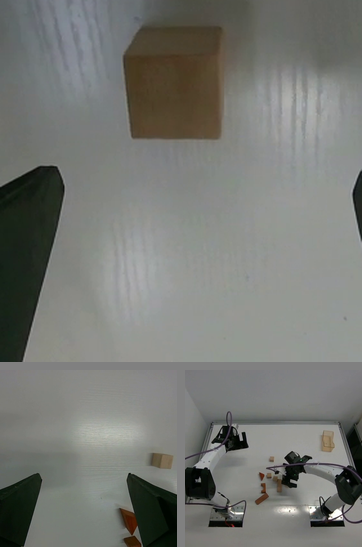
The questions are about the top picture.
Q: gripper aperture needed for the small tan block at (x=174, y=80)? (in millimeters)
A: 30 millimeters
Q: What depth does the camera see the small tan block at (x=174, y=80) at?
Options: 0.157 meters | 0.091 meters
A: 0.157 meters
